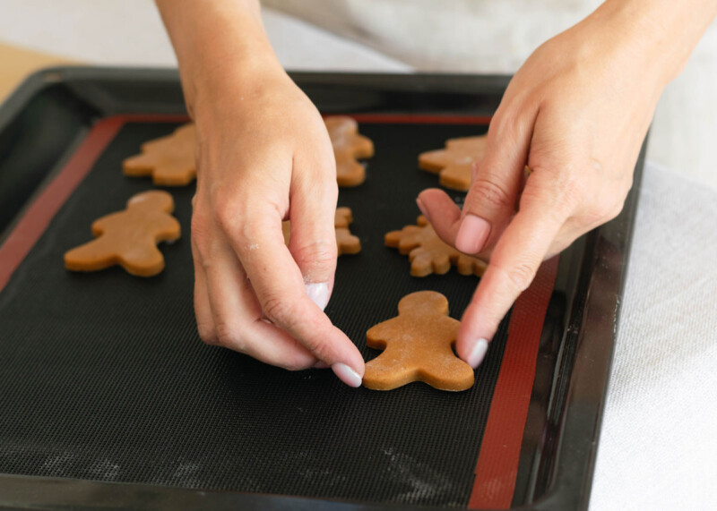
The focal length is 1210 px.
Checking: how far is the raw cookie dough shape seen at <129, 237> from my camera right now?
~638 millimeters

